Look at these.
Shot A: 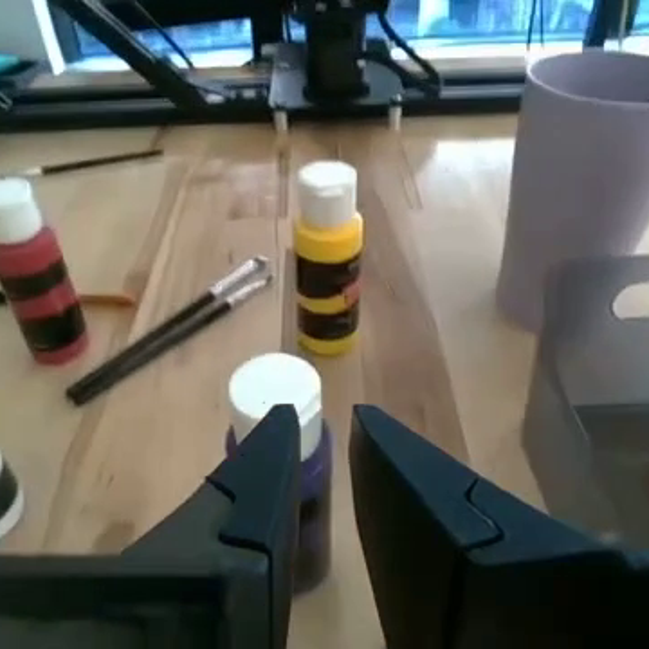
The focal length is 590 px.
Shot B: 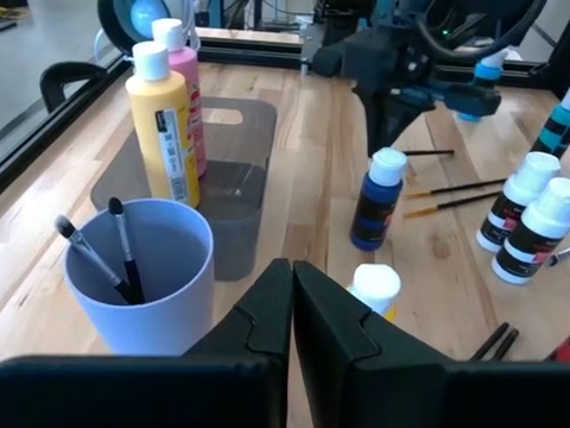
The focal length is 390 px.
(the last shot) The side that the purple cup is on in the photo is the left.
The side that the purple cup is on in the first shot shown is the right.
